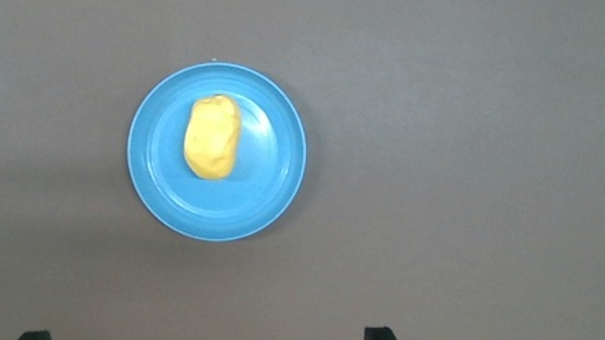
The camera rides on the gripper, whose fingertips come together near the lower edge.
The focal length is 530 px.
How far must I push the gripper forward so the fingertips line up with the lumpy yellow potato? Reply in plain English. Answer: Looking down the gripper's axis, the fingertips are behind the lumpy yellow potato by 39.6cm.
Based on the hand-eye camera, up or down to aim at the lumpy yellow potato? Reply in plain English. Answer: The gripper, to aim squarely at the lumpy yellow potato, must move in the image up.
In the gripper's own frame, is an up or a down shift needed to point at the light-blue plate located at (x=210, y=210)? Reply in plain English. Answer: In the end effector's frame, the vertical direction toward the light-blue plate located at (x=210, y=210) is down.
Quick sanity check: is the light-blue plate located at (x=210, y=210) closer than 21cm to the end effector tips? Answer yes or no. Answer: No
